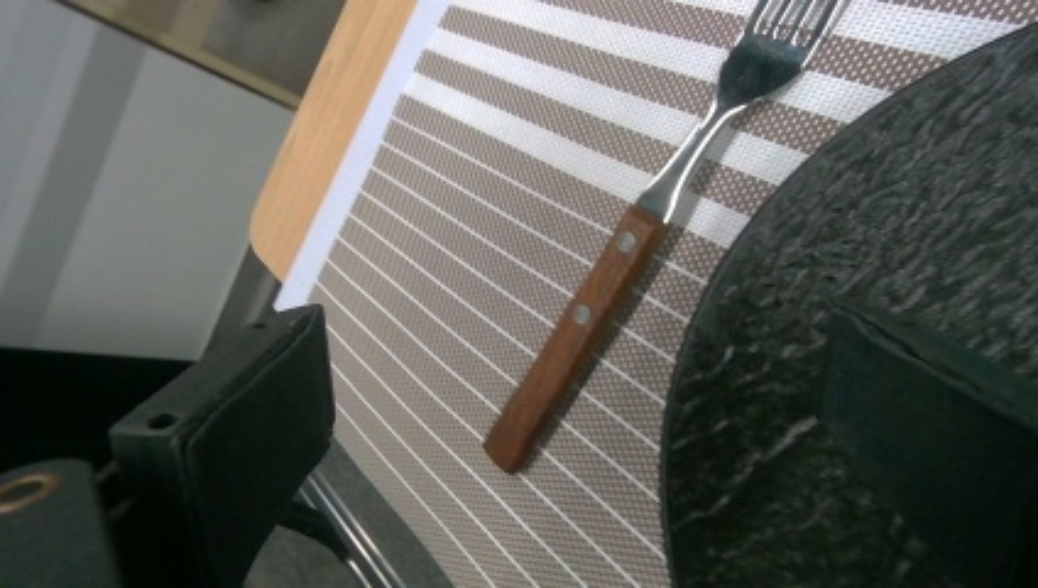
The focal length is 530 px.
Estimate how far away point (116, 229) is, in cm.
107.9
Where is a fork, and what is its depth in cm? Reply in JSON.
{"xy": [791, 23], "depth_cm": 15.9}
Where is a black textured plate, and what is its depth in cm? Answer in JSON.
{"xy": [894, 229], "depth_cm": 12.3}
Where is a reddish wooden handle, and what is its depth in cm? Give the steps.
Position in the image: (625, 258)
Edge pixels: (497, 462), (652, 213)
Apparent size = √((652 - 497)² + (462 - 213)²) = 293 px
Actual size ≈ 9.8 cm
Depth = focal length · actual size / apparent size = 530 · 9.8 / 293 = 17.7 cm
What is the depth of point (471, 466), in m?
0.20
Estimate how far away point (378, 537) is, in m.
0.22
